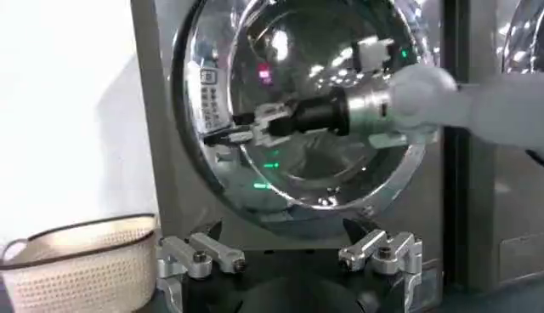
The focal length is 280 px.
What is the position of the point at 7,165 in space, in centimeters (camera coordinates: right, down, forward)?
(-100.0, 2.0, 105.1)

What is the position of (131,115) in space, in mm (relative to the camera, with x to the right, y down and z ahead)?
(-587, -186, 1159)

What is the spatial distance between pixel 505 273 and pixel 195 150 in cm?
84.3

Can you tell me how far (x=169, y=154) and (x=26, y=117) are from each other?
3.083 feet

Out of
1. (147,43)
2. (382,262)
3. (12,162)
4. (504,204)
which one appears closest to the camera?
(382,262)

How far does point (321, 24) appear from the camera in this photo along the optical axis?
0.56 metres

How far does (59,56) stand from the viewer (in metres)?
1.06

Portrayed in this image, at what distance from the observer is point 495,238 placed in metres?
0.70

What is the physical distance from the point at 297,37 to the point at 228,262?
50.3cm

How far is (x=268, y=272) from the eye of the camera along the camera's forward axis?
154 millimetres

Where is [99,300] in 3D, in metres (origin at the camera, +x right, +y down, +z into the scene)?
(-0.462, 0.373, 0.740)

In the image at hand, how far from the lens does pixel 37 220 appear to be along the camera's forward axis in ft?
3.60

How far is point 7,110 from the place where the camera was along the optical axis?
40.66 inches

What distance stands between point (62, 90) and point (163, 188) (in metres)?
0.90

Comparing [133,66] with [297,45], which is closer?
[297,45]

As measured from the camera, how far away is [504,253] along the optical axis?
28.26 inches

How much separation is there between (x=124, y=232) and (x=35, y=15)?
866 millimetres

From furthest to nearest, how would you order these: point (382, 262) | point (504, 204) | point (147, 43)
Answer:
point (504, 204), point (147, 43), point (382, 262)

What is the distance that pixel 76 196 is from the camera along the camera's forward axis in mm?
1129

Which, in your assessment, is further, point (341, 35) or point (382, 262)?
point (341, 35)

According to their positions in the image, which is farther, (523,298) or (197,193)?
(523,298)

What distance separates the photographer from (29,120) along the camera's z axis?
105.5 cm

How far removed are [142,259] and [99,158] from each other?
596 mm
